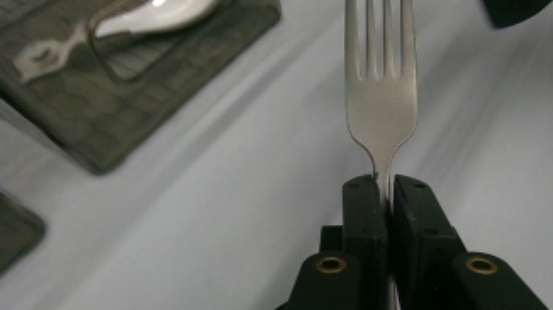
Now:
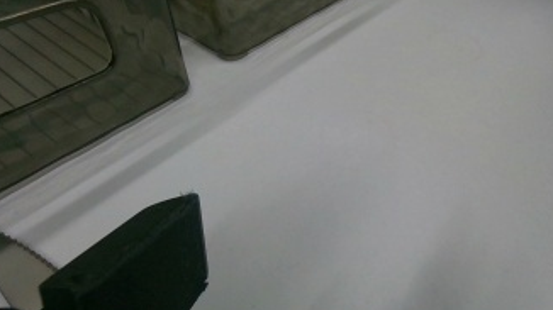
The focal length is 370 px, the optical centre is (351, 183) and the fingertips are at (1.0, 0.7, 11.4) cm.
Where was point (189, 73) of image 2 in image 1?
[43, 213]
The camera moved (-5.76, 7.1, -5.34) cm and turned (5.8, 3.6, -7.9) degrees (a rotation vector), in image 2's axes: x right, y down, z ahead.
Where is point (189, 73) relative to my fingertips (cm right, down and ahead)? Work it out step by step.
Match in image 1: (43, 213)
Lens distortion: small
Without the rotation = (43, 213) rotated by (-5.8, -3.6, 7.9) degrees = (-5, 206)
Parallax in x = -5 - 189 = -194 px
Pixels from centre = -5 - 351 = -356 px
Depth = (focal length * move right - pixels from centre * move ahead) / parallax = (370 * (-5.76) - (-356) * (-5.34)) / (-194) = (-2131.2 - 1901.04) / (-194) = -4032.24 / (-194) = 20.8 cm
Right of the camera = (x - centre x) * depth / focal length = (189 - 351) * 20.8 / 370 = -9.1 cm
Down from the camera = (y - centre y) * depth / focal length = (73 - 183) * 20.8 / 370 = -6.2 cm
From the fingertips = (right, down, depth) - fingertips = (-9.1, -6.2, 20.8) - (1.0, 0.7, 11.4) = (-10.1, -6.9, 9.4) cm
Would closing now pinch that exact spot? no
